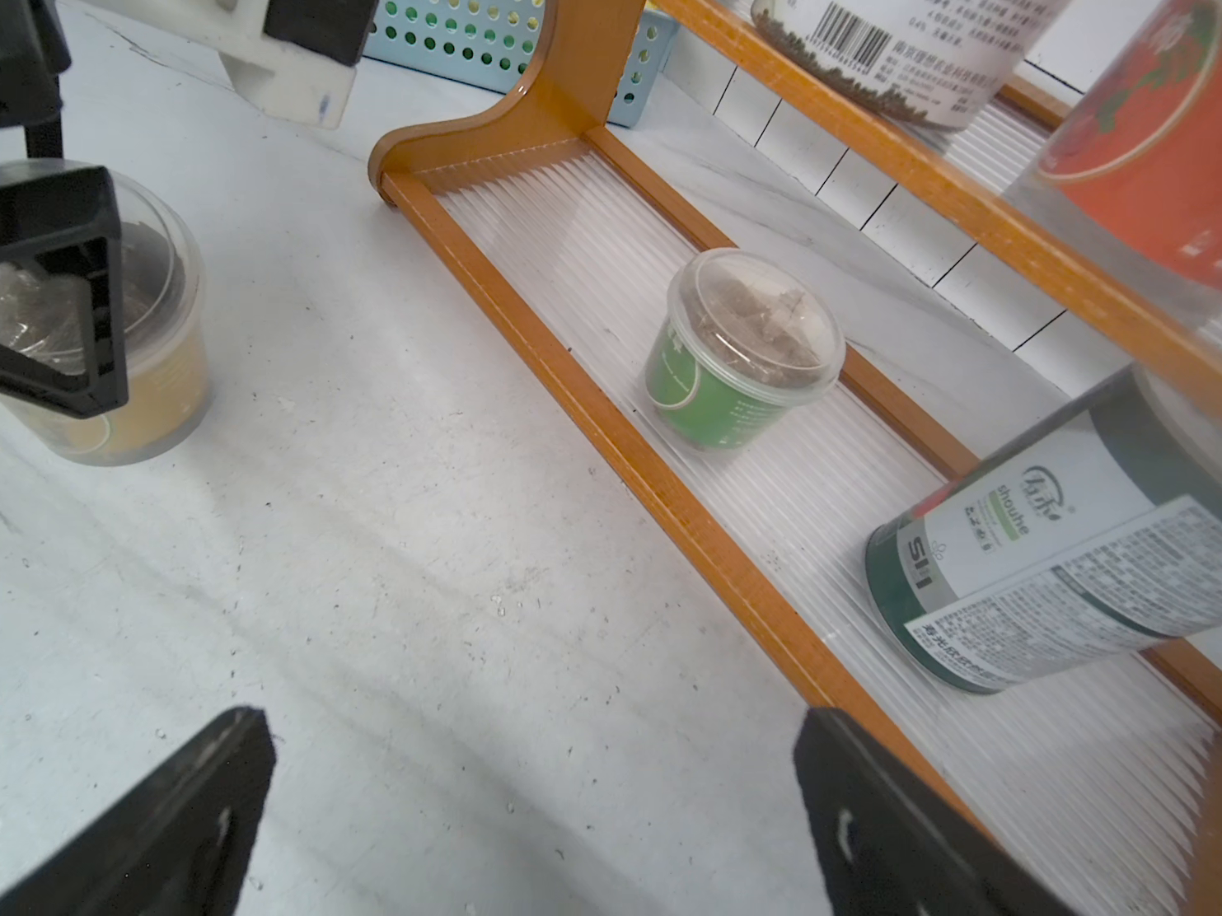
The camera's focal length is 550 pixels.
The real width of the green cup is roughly 85 millimeters.
